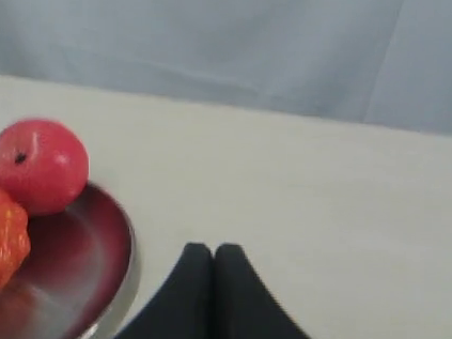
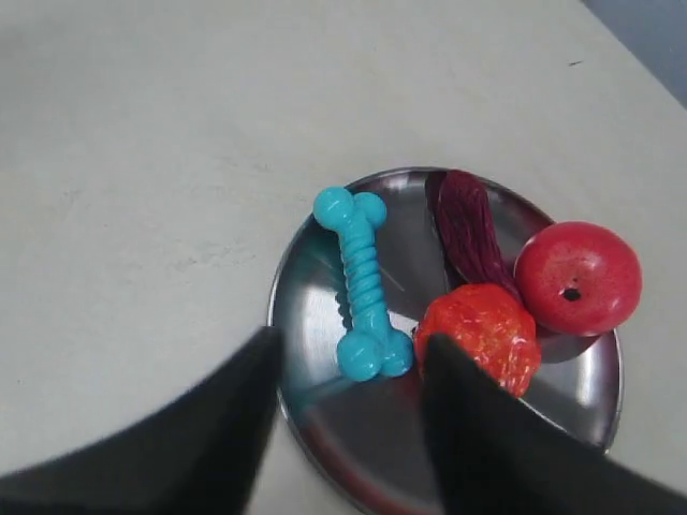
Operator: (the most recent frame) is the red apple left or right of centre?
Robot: Right
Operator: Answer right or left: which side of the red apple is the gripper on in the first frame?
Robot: Right
